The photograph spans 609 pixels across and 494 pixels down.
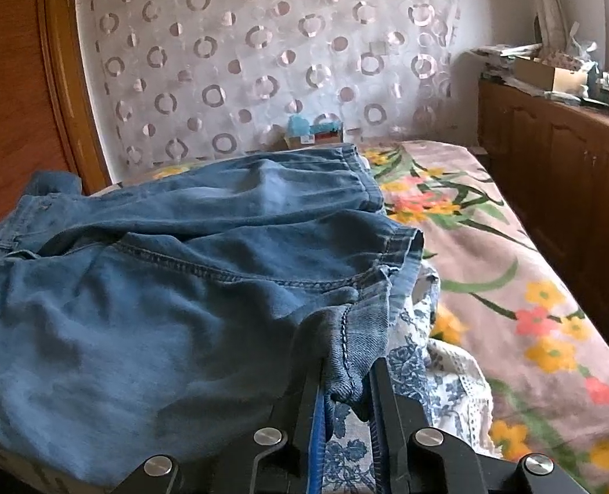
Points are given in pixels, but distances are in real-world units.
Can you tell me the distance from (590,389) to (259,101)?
2070mm

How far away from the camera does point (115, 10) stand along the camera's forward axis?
1.688m

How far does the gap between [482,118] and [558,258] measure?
3.340 feet

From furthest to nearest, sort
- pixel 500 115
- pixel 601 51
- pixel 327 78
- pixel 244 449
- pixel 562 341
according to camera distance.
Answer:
1. pixel 327 78
2. pixel 500 115
3. pixel 601 51
4. pixel 562 341
5. pixel 244 449

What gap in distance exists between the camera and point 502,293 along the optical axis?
1.758ft

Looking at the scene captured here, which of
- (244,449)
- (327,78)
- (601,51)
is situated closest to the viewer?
(244,449)

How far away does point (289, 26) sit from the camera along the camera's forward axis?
1.777 metres

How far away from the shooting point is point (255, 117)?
205.5 cm

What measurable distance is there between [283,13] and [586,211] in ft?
5.877

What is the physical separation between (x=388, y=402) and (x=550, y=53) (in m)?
2.031

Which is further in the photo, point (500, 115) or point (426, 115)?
point (426, 115)

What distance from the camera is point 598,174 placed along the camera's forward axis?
0.932m

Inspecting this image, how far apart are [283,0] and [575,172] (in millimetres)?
1702

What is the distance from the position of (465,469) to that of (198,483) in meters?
0.058

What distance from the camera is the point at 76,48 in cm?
176.5

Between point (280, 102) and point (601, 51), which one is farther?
point (280, 102)

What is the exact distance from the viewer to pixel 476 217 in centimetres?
78.1

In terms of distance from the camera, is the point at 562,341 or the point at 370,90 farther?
the point at 370,90

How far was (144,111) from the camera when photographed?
2.039m

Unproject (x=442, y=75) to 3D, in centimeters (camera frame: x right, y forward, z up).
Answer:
(75.8, 182.0, 101.0)

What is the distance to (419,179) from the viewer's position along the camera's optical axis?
1.073m

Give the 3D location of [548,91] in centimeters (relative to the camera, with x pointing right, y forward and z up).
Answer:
(102.2, 120.4, 70.9)

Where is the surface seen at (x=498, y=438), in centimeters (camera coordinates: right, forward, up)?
(21.2, 31.7, -21.0)
